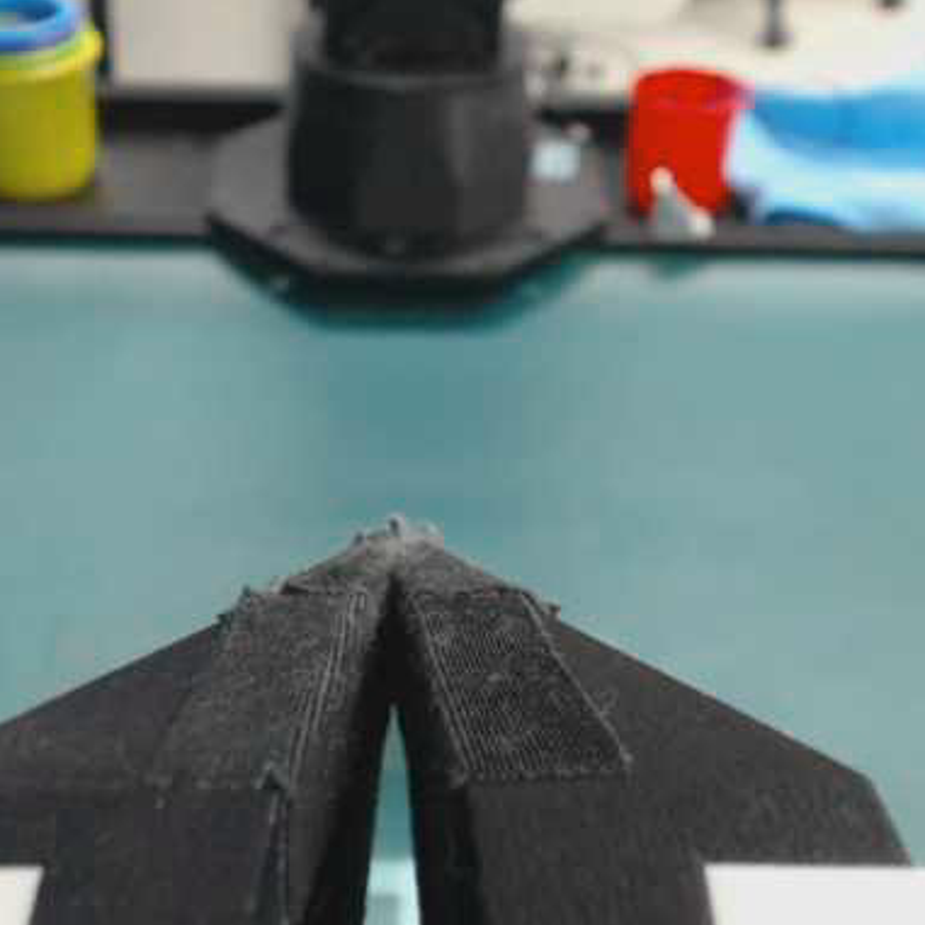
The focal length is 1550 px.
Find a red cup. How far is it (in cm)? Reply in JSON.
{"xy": [683, 105], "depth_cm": 88.3}
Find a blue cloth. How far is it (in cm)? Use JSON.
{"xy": [877, 159], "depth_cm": 97.9}
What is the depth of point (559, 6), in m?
2.876
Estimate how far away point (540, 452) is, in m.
0.721
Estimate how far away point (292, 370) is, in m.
0.792
